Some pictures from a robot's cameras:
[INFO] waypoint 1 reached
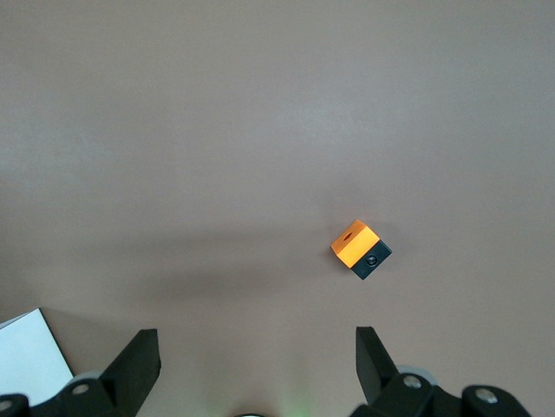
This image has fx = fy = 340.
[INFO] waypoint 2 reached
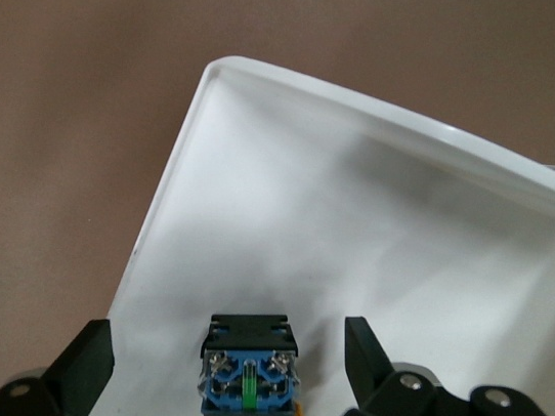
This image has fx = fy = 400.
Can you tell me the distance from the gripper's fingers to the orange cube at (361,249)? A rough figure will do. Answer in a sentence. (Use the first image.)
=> The straight-line distance between the gripper tips and the orange cube at (361,249) is 42 cm.
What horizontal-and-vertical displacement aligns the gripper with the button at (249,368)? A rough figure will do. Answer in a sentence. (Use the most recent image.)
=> Getting the TCP in line with the button at (249,368) takes 1 cm to the right and 0 cm down.
